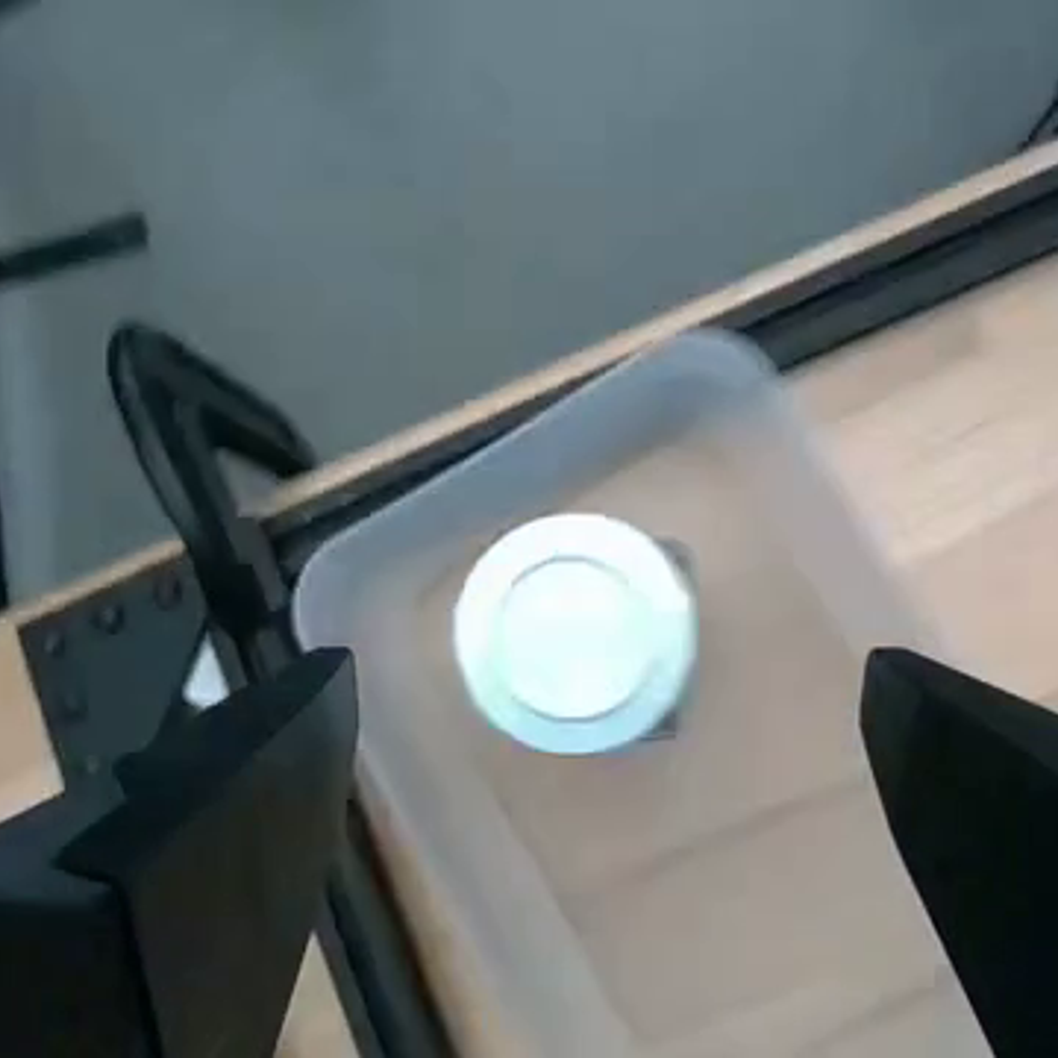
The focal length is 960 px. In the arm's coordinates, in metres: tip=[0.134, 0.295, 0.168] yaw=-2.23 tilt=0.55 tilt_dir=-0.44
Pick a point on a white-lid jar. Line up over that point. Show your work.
White-lid jar: pixel (574, 636)
Going straight down, the gripper lands at: (625, 710)
Error right in the image ≈ -0.009 m
Error up in the image ≈ 0.013 m
Image right, in the arm's axes = (cos(yaw), sin(yaw)) = (cos(-2.23), sin(-2.23)) = (-0.612, -0.790)
Image up, in the arm's axes = (-sin(yaw), cos(yaw)) = (0.790, -0.612)
Move = error right × image right + error up × image up = -0.009 × (-0.612, -0.790) + 0.013 × (0.790, -0.612) = (0.016, -0.001) m
Target = tip + move = (0.134, 0.295) + (0.016, -0.001) = (0.150, 0.294) m
Length of the move = √(0.016² + (-0.001)²) = 0.016 m
Lined up to begin with (within 0.02 m)? 0.016 < 0.02, so yes
